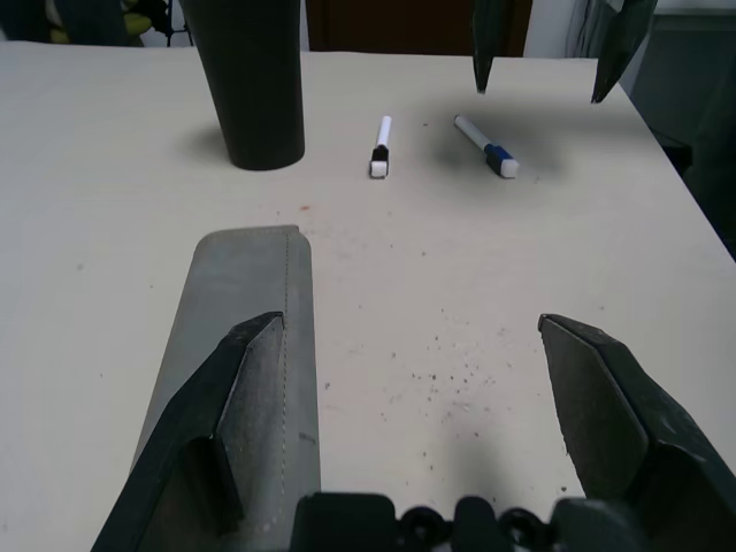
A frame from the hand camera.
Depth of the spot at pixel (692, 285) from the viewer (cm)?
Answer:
22.3
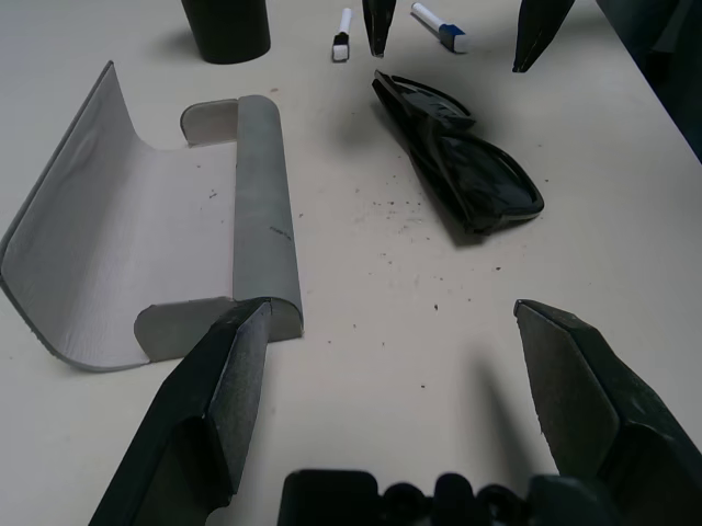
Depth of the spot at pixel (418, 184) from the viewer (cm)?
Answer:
21.3
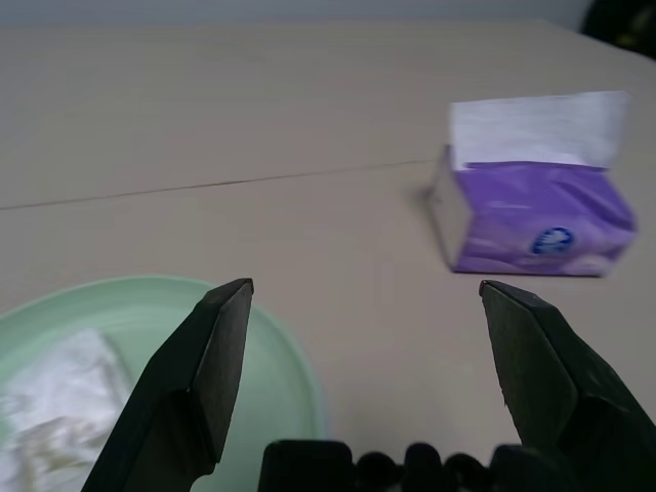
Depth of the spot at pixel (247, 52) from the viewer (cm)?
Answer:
65.1
